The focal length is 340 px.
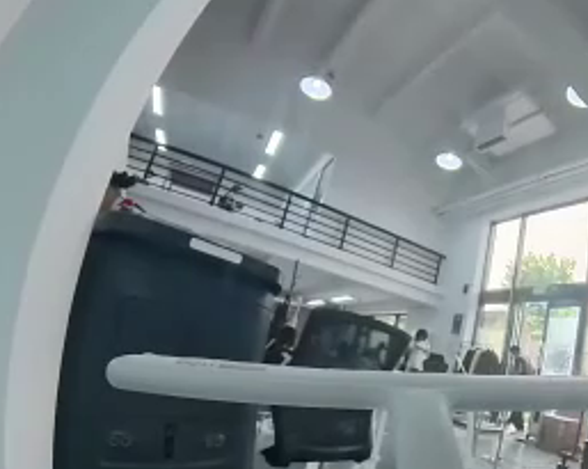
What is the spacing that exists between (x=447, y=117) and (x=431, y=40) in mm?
1527

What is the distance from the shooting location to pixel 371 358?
125.4 centimetres

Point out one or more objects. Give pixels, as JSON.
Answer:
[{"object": "bar", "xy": [385, 385]}]

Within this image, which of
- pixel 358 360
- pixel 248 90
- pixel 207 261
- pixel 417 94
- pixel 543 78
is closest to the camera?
pixel 207 261

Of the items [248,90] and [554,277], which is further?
[248,90]

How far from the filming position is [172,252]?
2.691 ft

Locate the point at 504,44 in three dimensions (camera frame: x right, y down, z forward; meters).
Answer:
(2.524, -2.728, 3.967)

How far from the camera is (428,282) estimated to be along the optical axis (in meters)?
6.834

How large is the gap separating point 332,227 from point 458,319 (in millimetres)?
2984

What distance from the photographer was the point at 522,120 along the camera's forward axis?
4.699 m

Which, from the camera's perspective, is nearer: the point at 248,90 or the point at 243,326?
the point at 243,326

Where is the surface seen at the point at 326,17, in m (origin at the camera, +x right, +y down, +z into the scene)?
(0.282, -3.331, 5.237)

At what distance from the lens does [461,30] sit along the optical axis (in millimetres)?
4216

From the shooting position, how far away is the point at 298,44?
582.2cm

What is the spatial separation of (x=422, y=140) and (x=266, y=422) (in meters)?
6.425

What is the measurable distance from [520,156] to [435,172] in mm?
1867

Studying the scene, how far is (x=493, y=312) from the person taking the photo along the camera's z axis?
5350 millimetres

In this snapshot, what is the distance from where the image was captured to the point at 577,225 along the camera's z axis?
14.477 feet
